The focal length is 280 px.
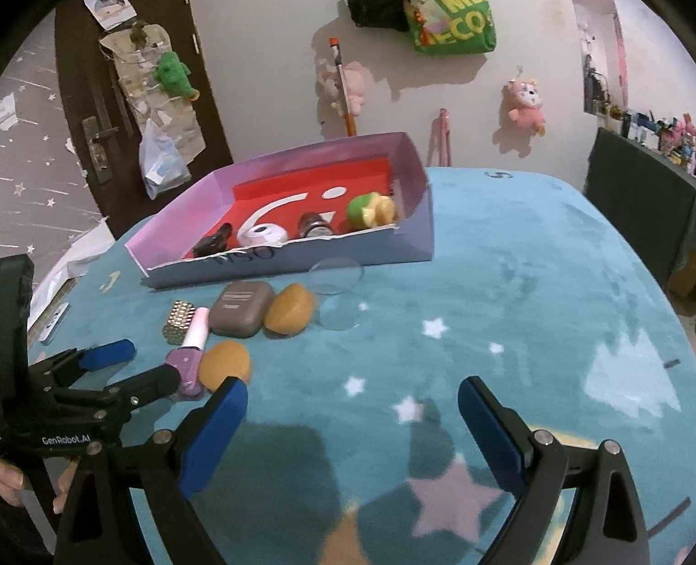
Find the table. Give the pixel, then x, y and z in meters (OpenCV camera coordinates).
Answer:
(556,269), at (0.175, -0.015, 0.187)

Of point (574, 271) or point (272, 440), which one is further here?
point (574, 271)

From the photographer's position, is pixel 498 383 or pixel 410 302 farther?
pixel 410 302

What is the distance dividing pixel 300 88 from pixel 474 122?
767 millimetres

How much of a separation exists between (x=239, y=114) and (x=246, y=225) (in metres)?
1.173

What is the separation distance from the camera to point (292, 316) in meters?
0.175

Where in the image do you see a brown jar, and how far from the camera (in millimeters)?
(315, 224), 246 millimeters

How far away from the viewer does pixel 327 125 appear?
3.687 feet

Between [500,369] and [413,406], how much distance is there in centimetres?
5.6

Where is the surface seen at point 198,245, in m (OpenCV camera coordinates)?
(-0.168, -0.044, 0.281)

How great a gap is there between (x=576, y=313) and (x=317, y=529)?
0.687 feet

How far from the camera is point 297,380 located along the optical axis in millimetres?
159

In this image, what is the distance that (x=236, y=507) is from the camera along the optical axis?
10.0 cm

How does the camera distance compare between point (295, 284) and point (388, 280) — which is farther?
point (388, 280)

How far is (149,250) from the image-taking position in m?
0.273

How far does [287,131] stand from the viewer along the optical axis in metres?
1.175

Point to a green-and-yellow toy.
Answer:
[372,210]

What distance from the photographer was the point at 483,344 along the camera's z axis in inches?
5.98

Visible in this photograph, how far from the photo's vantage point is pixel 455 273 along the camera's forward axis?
0.206 meters

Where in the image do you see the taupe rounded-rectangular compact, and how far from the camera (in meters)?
(242, 308), 0.194 meters

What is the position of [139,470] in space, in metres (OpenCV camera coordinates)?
(-0.057, 0.049, 0.046)
